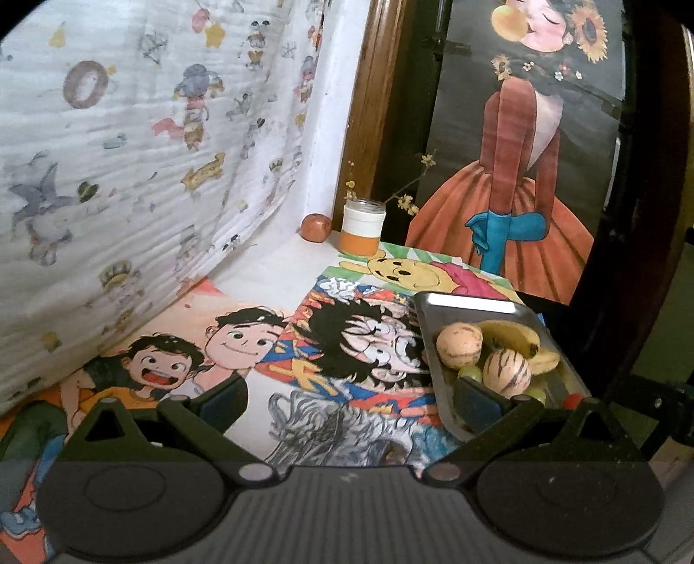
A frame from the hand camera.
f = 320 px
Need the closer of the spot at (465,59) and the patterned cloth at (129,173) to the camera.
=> the patterned cloth at (129,173)
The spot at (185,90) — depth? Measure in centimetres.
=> 21.2 centimetres
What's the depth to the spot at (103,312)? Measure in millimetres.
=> 201 millimetres
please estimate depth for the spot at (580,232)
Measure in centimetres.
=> 79.8 centimetres
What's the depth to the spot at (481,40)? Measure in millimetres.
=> 635 millimetres
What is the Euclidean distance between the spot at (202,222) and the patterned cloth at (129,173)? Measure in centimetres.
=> 12.4 centimetres
